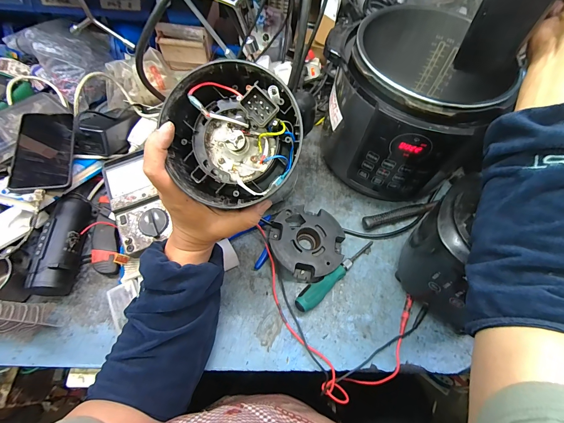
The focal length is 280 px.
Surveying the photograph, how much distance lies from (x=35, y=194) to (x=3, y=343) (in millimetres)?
217

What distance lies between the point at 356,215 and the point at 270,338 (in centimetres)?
27.1

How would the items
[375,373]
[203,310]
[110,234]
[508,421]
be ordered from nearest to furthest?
1. [508,421]
2. [203,310]
3. [375,373]
4. [110,234]

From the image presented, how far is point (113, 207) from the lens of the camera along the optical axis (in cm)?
45.6

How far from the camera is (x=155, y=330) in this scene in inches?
12.99

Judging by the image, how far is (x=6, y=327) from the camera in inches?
13.65

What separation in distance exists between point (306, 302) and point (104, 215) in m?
0.37

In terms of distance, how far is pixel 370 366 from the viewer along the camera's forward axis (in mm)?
415

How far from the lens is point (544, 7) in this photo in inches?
9.41

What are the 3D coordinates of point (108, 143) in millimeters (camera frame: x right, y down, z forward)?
(-308, -122, 495)

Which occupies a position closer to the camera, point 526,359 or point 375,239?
point 526,359

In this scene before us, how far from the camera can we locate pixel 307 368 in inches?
16.04

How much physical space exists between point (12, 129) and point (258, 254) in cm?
48.9

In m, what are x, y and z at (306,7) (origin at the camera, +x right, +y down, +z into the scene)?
(0.033, -0.274, 0.374)

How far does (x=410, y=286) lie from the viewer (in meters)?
0.46

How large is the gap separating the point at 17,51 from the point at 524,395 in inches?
37.92

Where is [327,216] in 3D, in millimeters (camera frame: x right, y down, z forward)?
(83, 9, 504)

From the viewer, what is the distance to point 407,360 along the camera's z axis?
419mm

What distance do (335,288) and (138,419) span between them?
0.31m

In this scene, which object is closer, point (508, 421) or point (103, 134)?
point (508, 421)

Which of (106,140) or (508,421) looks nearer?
(508,421)

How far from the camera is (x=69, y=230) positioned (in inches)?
17.63

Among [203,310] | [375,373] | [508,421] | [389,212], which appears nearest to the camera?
[508,421]
